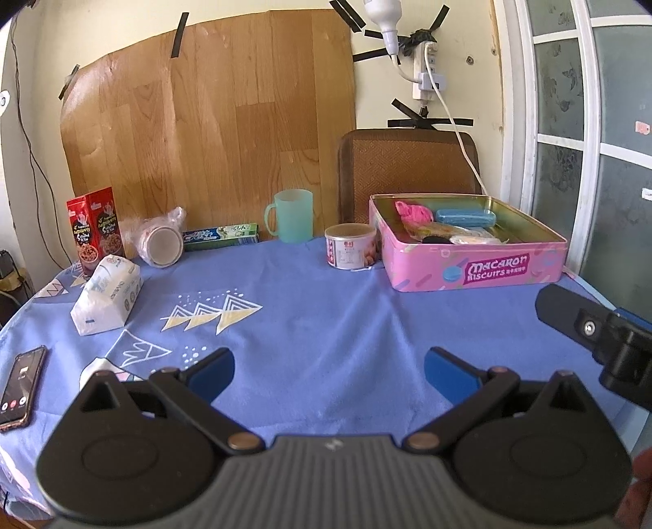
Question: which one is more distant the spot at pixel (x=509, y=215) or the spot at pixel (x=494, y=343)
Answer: the spot at pixel (x=509, y=215)

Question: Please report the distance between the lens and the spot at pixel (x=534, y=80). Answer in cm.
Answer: 50.6 centimeters

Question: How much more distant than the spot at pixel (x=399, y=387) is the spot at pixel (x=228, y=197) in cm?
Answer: 38.8 centimeters

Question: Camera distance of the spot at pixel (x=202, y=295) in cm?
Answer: 41.5 centimeters

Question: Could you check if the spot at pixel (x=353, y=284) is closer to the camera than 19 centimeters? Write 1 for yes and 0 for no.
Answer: 0

